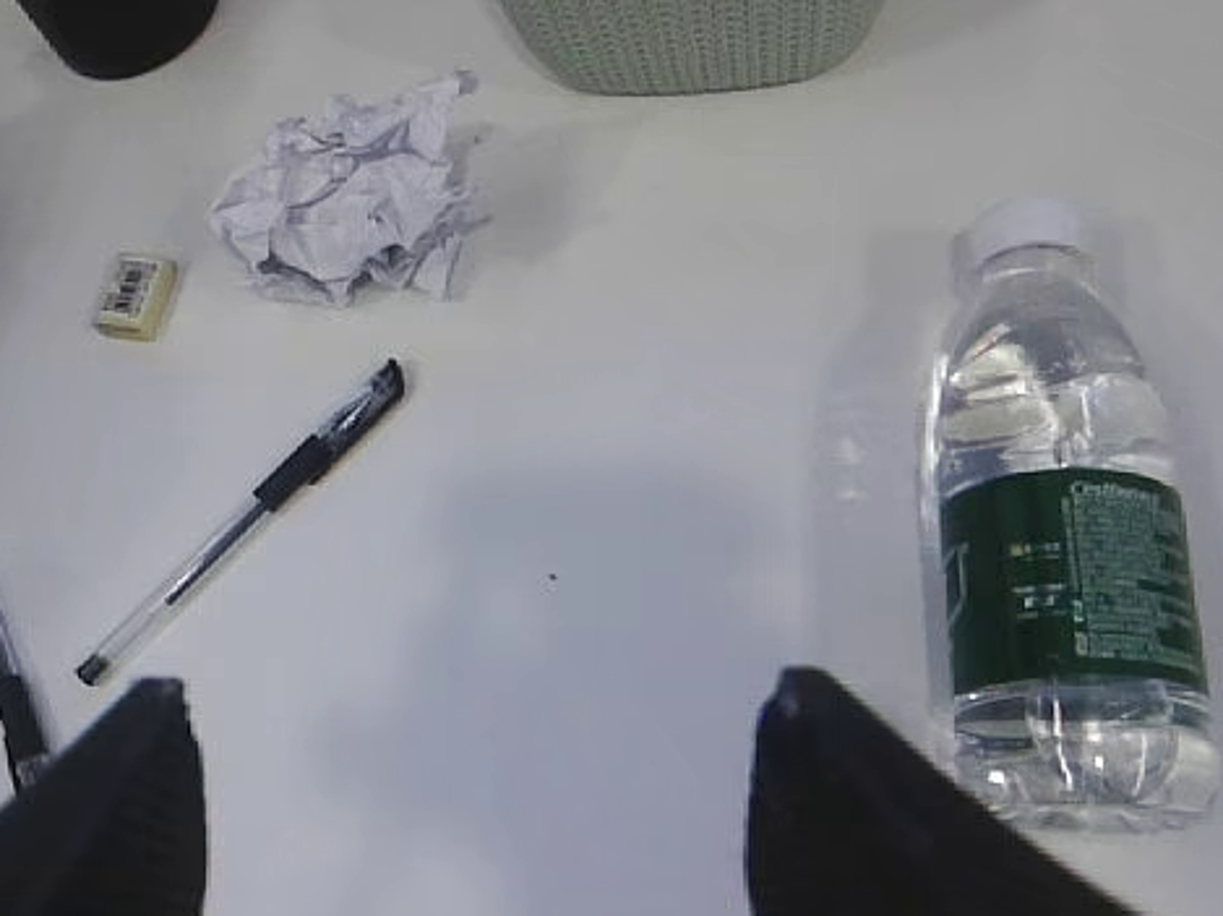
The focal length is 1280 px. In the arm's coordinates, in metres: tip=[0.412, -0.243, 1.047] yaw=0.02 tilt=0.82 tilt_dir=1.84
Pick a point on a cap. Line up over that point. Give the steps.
Cap: at (1023, 223)
Going straight down, the gripper lands at: (692, 848)
Offset right in the picture ≈ 0.111 m
Offset up in the picture ≈ 0.172 m
Picture right, in the arm's axes = (cos(yaw), sin(yaw)) = (cos(0.02), sin(0.02)) = (1.000, 0.020)
Picture up, in the arm's axes = (-sin(yaw), cos(yaw)) = (-0.020, 1.000)
Move = offset right · picture right + offset up · picture up = 0.111 · (1.000, 0.020) + 0.172 · (-0.020, 1.000) = (0.108, 0.174) m
New position = tip + move = (0.412, -0.243) + (0.108, 0.174) = (0.520, -0.069) m
Length of the move = √(0.108² + 0.174²) = 0.205 m
Lined up already (within 0.02 m)? 0.205 ≥ 0.02, so no
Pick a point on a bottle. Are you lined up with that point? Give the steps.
Bottle: at (1057, 531)
Going straight down, the gripper lands at: (692, 848)
Offset right in the picture ≈ 0.100 m
Offset up in the picture ≈ 0.071 m
Picture right, in the arm's axes = (cos(yaw), sin(yaw)) = (cos(0.02), sin(0.02)) = (1.000, 0.020)
Picture up, in the arm's axes = (-sin(yaw), cos(yaw)) = (-0.020, 1.000)
Move = offset right · picture right + offset up · picture up = 0.100 · (1.000, 0.020) + 0.071 · (-0.020, 1.000) = (0.099, 0.073) m
New position = tip + move = (0.412, -0.243) + (0.099, 0.073) = (0.511, -0.170) m
Length of the move = √(0.099² + 0.073²) = 0.123 m
Lined up (within 0.02 m)? 0.123 ≥ 0.02, so no
